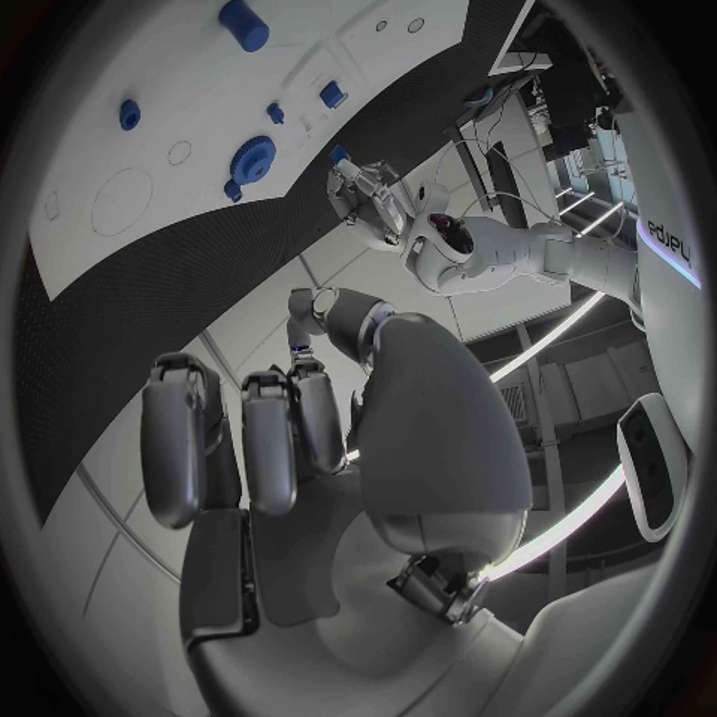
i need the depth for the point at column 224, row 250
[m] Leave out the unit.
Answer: 0.348
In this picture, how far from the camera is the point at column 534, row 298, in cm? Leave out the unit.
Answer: 130.0
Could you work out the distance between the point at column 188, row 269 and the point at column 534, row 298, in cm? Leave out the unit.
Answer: 212.9
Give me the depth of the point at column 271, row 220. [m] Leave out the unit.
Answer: 0.413
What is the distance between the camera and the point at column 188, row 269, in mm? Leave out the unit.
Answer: 283
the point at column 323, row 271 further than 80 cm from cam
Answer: Yes.
